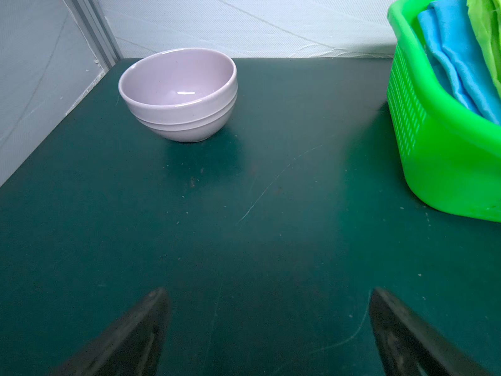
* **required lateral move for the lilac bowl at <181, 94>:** left
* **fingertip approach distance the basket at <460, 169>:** 7.1 cm
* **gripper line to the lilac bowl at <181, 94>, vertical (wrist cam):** 6.2 cm up
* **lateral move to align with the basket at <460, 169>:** 13.1 cm right
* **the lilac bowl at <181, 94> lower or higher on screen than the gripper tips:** higher
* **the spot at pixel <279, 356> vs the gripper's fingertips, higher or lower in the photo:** lower
